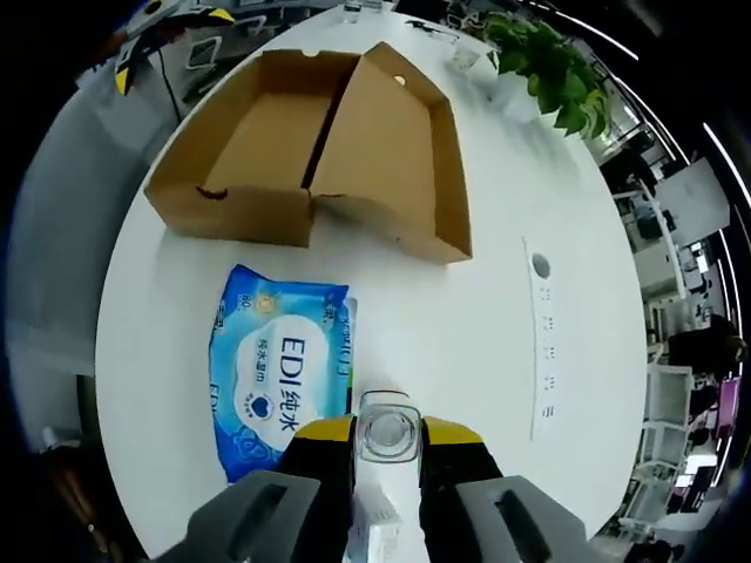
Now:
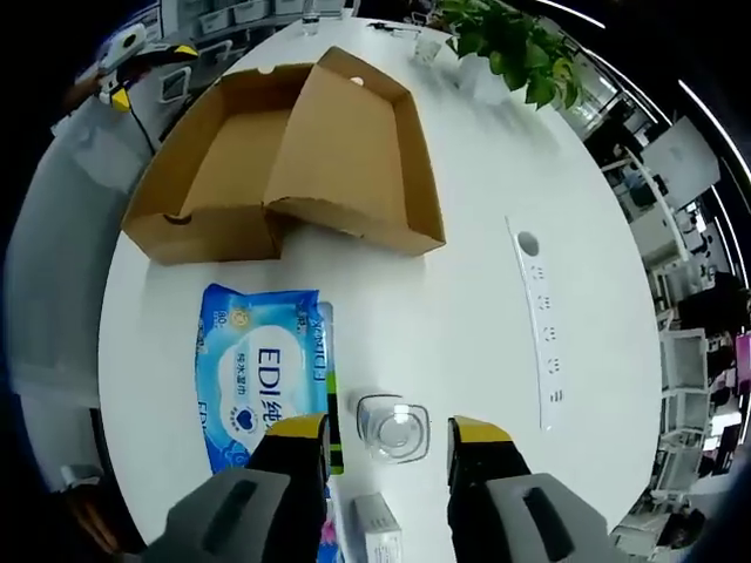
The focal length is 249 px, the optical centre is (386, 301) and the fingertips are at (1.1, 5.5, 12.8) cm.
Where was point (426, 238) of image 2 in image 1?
[456, 250]
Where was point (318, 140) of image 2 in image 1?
[364, 136]
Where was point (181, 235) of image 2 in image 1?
[211, 209]
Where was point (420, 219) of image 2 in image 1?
[451, 231]
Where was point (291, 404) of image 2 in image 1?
[311, 395]
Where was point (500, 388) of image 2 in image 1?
[500, 399]
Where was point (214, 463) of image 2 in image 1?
[221, 449]
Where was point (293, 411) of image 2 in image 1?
[313, 402]
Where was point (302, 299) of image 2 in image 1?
[331, 293]
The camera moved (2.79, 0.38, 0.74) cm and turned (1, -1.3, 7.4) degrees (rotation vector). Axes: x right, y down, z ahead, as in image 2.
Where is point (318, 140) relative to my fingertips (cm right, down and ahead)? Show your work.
Match in image 1: (364, 136)
Lens distortion: too large to triangulate
Depth by eye ≈ 19.2 cm
Right of the camera ≈ -6.4 cm
Down from the camera ≈ -15.2 cm
From the fingertips = (right, down, depth) - fingertips = (-6.4, -15.2, 19.2) - (1.1, 5.5, 12.8) = (-7.5, -20.7, 6.4) cm
Between the fingers? no
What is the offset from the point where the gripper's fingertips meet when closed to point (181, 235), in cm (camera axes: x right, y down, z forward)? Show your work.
Match in image 1: (211, 209)
Lens distortion: too large to triangulate
Depth by eye ≈ 15.2 cm
Right of the camera ≈ -17.5 cm
Down from the camera ≈ -5.6 cm
From the fingertips = (right, down, depth) - fingertips = (-17.5, -5.6, 15.2) - (1.1, 5.5, 12.8) = (-18.6, -11.1, 2.4) cm
Between the fingers? no
